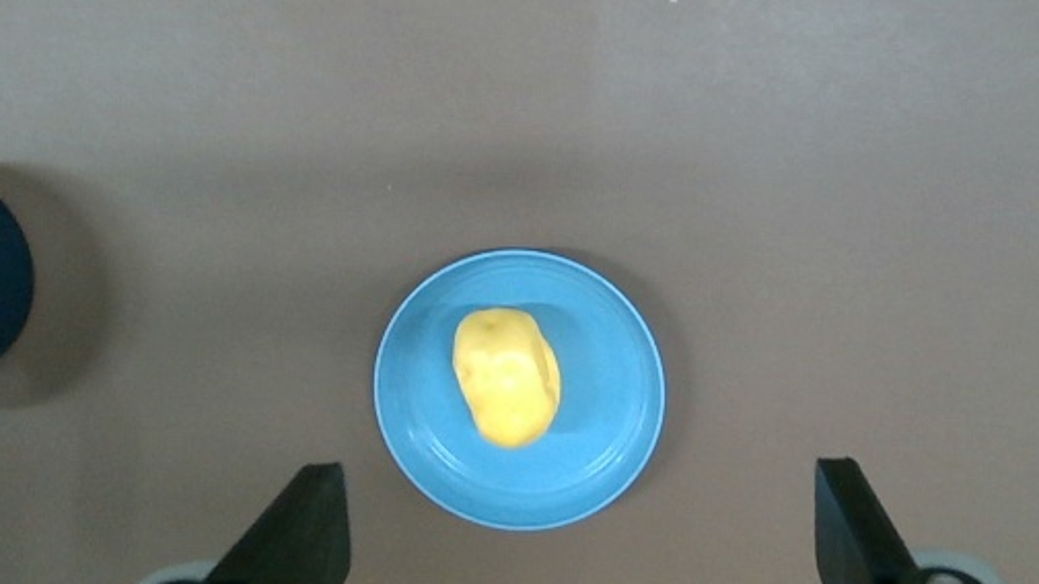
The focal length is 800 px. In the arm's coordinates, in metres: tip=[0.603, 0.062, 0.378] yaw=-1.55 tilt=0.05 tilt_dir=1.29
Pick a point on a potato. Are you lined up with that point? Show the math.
Potato: pixel (507, 377)
Spot straight below the gripper: (639, 216)
Gap right in the picture ≈ -0.083 m
Gap up in the picture ≈ -0.093 m
Picture right, in the arm's axes = (cos(yaw), sin(yaw)) = (cos(-1.55), sin(-1.55)) = (0.021, -1.000)
Picture up, in the arm's axes = (-sin(yaw), cos(yaw)) = (1.000, 0.021)
Move = gap right · picture right + gap up · picture up = -0.083 · (0.021, -1.000) + (-0.093) · (1.000, 0.021) = (-0.095, 0.081) m
New position = tip + move = (0.603, 0.062) + (-0.095, 0.081) = (0.508, 0.143) m
Length of the move = √((-0.095)² + 0.081²) = 0.125 m
Lined up (within 0.02 m)? 0.125 ≥ 0.02, so no
